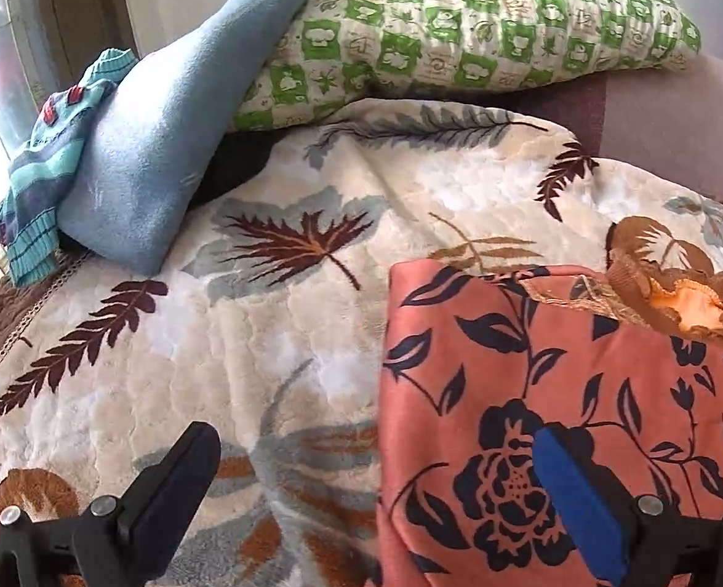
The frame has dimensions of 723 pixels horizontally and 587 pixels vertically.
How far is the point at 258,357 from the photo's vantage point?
0.658 ft

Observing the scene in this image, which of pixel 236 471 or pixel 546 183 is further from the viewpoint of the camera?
pixel 546 183

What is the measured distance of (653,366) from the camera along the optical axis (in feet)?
0.527

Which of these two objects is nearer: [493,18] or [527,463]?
[527,463]

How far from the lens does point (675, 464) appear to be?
127 millimetres

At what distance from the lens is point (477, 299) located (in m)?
0.181

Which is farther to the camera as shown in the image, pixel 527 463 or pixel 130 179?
pixel 130 179

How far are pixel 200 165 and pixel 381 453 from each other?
0.263m

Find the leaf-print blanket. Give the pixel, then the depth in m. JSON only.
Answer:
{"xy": [252, 326], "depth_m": 0.219}

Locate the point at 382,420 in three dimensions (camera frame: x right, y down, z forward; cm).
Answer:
(0.9, 5.5, 15.8)

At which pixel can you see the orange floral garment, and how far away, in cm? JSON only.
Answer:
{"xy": [597, 446], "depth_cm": 14.2}

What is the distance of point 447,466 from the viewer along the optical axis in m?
0.140

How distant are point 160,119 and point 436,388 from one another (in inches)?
11.52

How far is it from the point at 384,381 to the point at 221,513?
10.1 cm

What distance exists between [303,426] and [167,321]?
130 mm

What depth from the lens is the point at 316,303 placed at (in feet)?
0.758

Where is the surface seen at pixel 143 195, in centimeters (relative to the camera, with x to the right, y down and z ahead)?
(-17.6, -8.2, 26.1)

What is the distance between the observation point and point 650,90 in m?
0.323

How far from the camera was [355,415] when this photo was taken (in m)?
0.179
